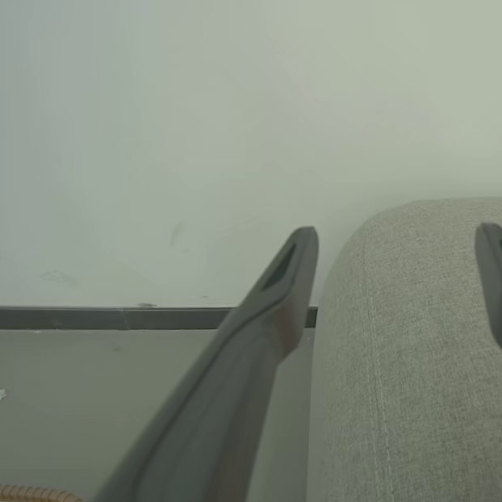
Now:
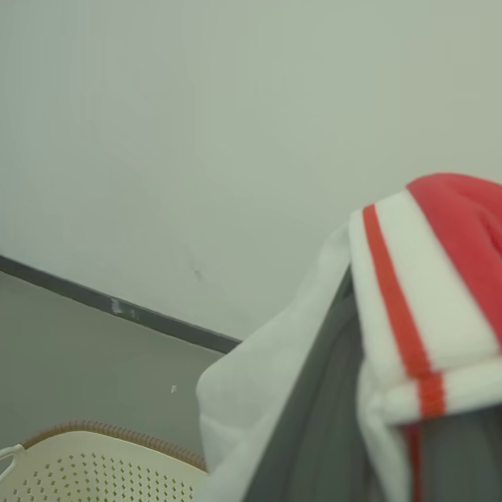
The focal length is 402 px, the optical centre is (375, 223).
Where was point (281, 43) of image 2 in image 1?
out of view
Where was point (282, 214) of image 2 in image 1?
[49, 117]
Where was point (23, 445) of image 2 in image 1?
out of view
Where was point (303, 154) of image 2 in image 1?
[38, 8]
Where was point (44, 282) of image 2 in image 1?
out of view
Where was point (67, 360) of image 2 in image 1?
out of view
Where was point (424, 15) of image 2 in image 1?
out of view
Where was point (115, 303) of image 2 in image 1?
out of view
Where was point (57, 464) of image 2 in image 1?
out of view
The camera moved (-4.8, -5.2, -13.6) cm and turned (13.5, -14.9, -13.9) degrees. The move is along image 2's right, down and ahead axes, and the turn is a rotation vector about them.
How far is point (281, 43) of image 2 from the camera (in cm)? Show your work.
In image 1: out of view, so can't triangulate
Depth ≈ 52.1 cm
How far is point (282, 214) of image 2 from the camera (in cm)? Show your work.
In image 1: (49, 117)
Lens distortion: too large to triangulate
Depth ≈ 62.4 cm
